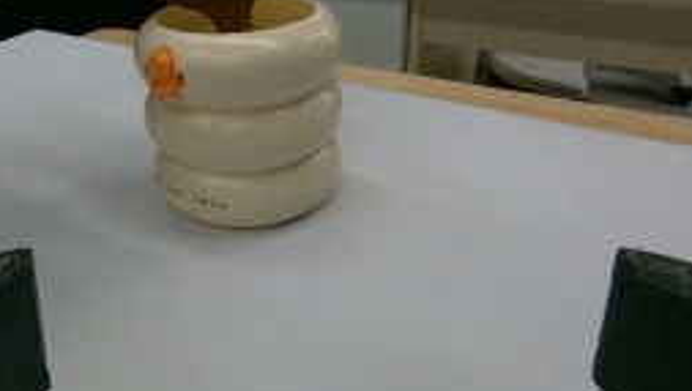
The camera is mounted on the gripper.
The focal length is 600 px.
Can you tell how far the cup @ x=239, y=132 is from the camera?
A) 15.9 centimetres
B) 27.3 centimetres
B
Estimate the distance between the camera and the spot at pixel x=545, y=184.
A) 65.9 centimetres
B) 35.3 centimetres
B
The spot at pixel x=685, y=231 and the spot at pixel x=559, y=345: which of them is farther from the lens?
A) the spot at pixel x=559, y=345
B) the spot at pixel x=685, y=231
B
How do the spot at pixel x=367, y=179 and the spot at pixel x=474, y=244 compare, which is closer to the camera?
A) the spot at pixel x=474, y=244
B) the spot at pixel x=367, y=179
A
